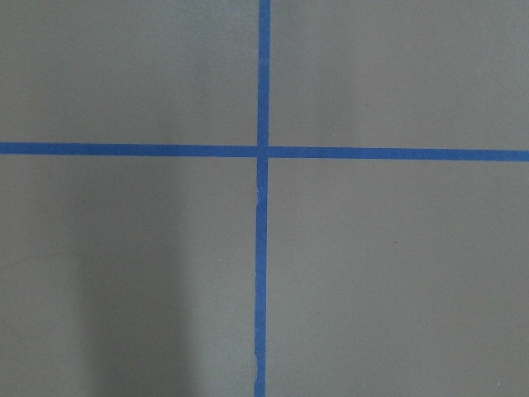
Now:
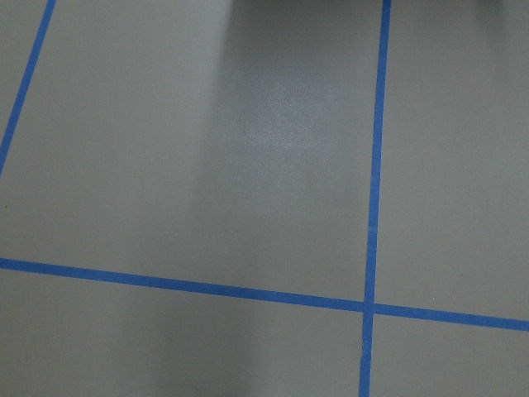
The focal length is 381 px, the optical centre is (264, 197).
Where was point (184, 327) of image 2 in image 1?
[56, 193]
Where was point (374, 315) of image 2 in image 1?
[269, 159]
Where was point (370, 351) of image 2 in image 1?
[266, 196]
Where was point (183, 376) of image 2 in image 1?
[64, 244]
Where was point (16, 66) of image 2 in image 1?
out of view
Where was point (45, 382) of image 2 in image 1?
out of view
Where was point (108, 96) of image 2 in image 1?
out of view
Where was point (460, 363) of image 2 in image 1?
[362, 199]
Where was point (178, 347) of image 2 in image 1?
[52, 215]
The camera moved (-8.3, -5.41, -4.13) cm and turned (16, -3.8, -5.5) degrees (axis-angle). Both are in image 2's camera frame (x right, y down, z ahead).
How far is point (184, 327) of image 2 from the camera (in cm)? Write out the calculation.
Same point in image 1: (56, 193)
Lens distortion: small
Corrected for the turn = (56, 193) rotated by (-16, 3.8, 5.5) degrees = (79, 281)
Shift in x = 79 - 184 = -105 px
Pixels from centre = 79 - 264 = -185 px
Depth = (focal length * move right - pixels from centre * move ahead) / shift = (381 * (-8.3) - (-185) * (-4.13)) / (-105) = (-3162.3 - 764.05) / (-105) = -3926.35 / (-105) = 37.4 cm
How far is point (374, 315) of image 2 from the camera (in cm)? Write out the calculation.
Same point in image 1: (269, 159)
Lens distortion: small
Corrected for the turn = (269, 159) rotated by (-16, 3.8, 5.5) degrees = (293, 268)
Shift in x = 293 - 374 = -81 px
Pixels from centre = 293 - 264 = 29 px
Depth = (focal length * move right - pixels from centre * move ahead) / shift = (381 * (-8.3) - 29 * (-4.13)) / (-81) = (-3162.3 - (-119.77)) / (-81) = -3042.53 / (-81) = 37.6 cm
